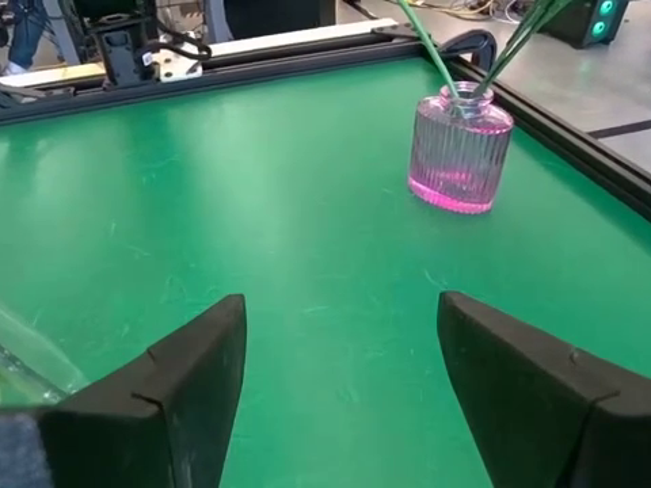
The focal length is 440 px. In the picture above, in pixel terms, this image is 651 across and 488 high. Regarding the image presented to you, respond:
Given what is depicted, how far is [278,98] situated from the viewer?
0.506m

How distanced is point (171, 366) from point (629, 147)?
8.276ft

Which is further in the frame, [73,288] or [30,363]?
[73,288]

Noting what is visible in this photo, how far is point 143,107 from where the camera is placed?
1.648 feet

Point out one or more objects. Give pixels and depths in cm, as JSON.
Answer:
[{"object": "small pink ribbed vase", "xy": [460, 149], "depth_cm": 30.9}]

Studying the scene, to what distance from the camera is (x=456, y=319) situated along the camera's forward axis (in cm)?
9.4

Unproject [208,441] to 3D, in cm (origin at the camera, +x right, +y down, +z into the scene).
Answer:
(-2.0, 3.4, 7.5)

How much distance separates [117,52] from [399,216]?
1.245 feet

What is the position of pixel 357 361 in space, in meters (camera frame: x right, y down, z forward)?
(0.017, 0.064, 0.240)

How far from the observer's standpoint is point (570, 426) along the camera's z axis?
6.3cm

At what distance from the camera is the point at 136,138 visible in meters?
0.444

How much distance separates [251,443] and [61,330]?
0.144m

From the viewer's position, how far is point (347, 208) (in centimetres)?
34.5

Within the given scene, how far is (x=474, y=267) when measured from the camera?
0.292m

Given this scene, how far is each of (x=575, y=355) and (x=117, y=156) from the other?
43.7 cm

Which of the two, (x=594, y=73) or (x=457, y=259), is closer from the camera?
(x=457, y=259)

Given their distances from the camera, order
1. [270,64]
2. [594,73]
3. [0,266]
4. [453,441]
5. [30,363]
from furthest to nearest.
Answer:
[594,73], [270,64], [0,266], [453,441], [30,363]

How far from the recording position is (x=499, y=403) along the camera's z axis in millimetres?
80
